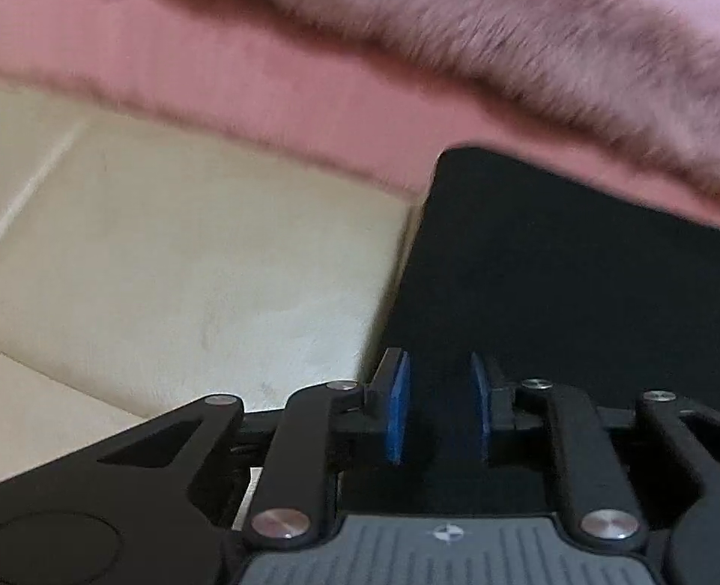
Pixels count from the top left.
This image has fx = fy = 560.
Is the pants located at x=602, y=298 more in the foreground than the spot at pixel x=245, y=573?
no

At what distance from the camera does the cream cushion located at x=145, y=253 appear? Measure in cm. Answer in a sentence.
From the viewpoint of this photo, the cream cushion located at x=145, y=253 is 26.2 cm away.

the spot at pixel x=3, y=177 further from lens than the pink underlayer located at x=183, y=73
no

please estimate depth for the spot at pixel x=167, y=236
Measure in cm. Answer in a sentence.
The range from the camera to the spot at pixel x=167, y=236 is 27.0 cm.

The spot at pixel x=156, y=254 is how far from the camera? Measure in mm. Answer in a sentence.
In this image, the depth of the spot at pixel x=156, y=254 is roughly 263 mm.

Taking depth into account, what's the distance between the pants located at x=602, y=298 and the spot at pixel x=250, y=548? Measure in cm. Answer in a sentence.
The distance from the pants located at x=602, y=298 to the spot at pixel x=250, y=548 is 23.1 cm.

